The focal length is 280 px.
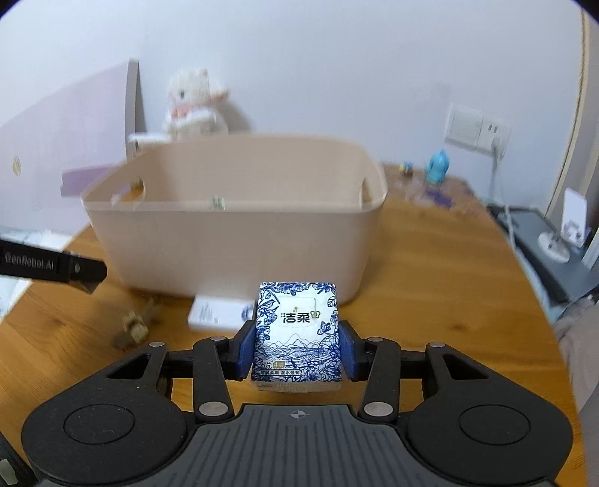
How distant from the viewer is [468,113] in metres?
0.47

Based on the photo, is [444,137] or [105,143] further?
[105,143]

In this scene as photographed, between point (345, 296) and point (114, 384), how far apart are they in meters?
0.22

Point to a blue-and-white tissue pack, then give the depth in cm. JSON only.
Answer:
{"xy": [298, 333], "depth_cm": 12.7}

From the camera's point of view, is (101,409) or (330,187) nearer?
(101,409)

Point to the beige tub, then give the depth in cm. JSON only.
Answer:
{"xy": [232, 255], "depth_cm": 21.4}

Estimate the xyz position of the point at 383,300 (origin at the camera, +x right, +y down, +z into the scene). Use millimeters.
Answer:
(90, 39, 277)

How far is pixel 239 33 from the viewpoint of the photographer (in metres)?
0.45

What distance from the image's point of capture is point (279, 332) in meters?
0.13

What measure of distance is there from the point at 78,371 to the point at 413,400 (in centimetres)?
30.2

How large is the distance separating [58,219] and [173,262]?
938 mm

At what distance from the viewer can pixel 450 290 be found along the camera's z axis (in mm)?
288

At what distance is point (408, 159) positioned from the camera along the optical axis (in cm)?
58.3

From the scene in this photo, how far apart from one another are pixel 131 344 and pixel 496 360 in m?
0.35

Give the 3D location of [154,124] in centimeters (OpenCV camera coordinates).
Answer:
(-38.5, -37.4, 62.1)

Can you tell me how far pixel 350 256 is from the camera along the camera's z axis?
0.22m

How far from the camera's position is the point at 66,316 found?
0.24 meters

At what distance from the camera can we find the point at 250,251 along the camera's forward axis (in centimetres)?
21.0

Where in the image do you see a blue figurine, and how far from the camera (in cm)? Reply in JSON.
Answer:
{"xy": [438, 167], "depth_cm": 50.5}

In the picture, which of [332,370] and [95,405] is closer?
[95,405]
